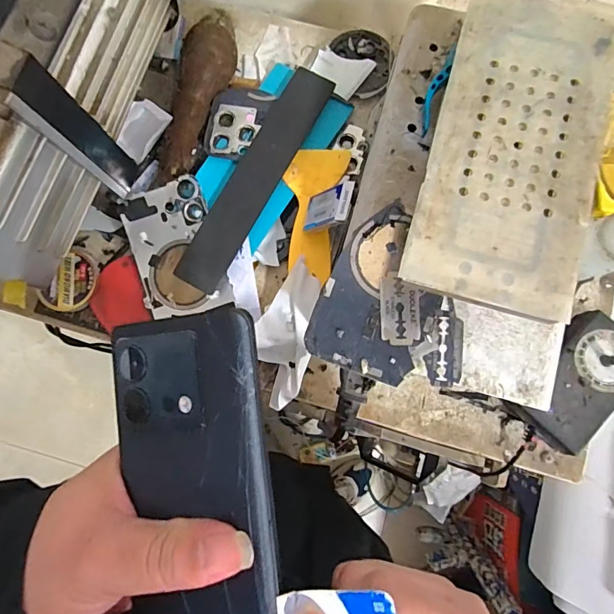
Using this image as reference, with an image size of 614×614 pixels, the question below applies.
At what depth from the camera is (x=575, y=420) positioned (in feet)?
0.910

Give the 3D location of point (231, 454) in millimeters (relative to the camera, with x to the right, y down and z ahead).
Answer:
(-29, 56, 167)

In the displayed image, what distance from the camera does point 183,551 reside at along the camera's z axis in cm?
16.0

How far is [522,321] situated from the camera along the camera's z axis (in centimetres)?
24.3

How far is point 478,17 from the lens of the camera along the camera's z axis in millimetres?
212

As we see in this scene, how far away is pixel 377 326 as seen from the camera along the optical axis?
0.804ft

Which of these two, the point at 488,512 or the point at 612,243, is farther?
the point at 488,512

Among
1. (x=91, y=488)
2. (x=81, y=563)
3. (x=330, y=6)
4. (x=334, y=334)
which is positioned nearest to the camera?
(x=81, y=563)

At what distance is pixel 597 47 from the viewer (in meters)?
0.208

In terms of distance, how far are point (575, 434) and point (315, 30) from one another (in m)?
0.371

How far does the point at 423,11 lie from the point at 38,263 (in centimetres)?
29.6

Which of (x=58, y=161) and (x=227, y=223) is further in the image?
(x=227, y=223)

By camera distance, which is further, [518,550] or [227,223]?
[518,550]

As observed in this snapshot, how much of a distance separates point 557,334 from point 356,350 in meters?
0.115

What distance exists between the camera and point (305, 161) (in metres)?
0.325

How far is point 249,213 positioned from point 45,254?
134mm

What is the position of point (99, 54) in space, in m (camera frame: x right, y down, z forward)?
(-0.123, -0.151, 0.252)

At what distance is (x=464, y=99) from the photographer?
0.677 ft

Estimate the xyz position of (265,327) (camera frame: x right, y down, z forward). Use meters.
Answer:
(-0.029, 0.014, 0.308)

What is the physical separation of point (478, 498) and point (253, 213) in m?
1.110

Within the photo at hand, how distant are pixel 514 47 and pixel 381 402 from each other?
23.5 cm

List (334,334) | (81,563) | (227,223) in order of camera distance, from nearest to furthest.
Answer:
(81,563)
(334,334)
(227,223)

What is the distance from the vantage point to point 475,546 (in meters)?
1.047
